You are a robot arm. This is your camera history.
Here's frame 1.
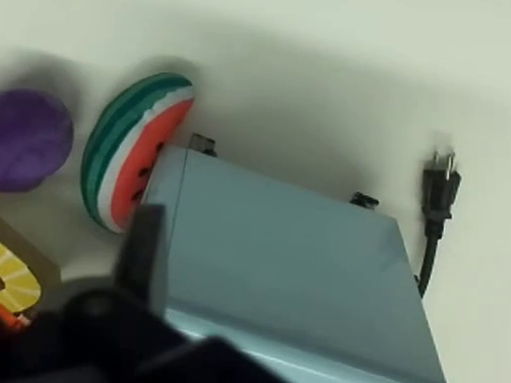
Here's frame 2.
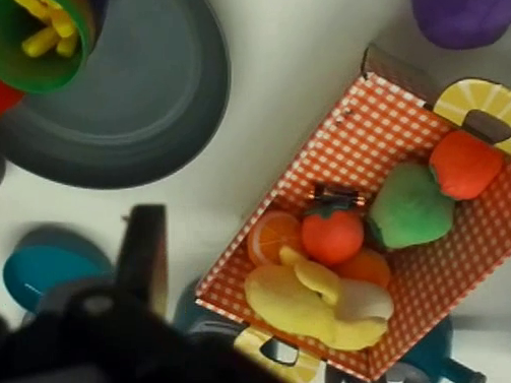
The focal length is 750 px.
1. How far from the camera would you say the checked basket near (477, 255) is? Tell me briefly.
Around 59.0 cm.
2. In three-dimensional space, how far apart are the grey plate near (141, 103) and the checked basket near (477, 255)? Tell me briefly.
Roughly 29.9 cm.
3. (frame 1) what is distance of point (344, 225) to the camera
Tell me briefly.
Depth: 51.7 cm.
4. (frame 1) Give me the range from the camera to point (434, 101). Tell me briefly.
Looks like 54.4 cm.
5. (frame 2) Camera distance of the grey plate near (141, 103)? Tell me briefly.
63.2 cm from the camera.
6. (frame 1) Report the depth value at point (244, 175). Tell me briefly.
Roughly 52.4 cm.
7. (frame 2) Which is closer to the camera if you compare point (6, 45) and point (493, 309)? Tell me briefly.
That's point (6, 45).
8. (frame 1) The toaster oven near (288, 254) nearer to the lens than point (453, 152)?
Yep.
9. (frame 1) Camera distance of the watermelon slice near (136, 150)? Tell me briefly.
Somewhere near 51.0 cm.
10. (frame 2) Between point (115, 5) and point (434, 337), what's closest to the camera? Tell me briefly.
Looks like point (115, 5).
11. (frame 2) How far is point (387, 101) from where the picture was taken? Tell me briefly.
Estimated at 59.9 cm.
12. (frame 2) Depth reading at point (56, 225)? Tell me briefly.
That's 74.3 cm.
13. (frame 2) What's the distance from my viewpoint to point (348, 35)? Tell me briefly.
58.6 cm or so.
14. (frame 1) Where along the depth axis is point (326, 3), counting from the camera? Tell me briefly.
50.6 cm, roughly.
